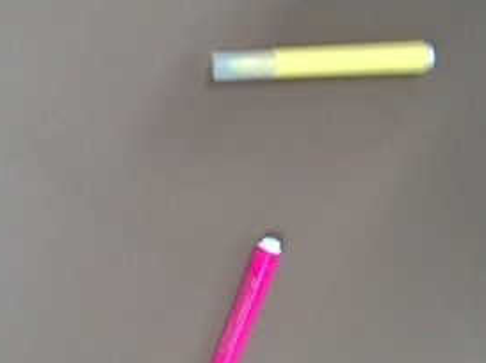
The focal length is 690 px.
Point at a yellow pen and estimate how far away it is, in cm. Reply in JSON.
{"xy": [381, 57], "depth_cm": 40.0}
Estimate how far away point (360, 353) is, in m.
0.45
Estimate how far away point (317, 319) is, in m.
0.44
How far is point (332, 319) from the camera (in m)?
0.45
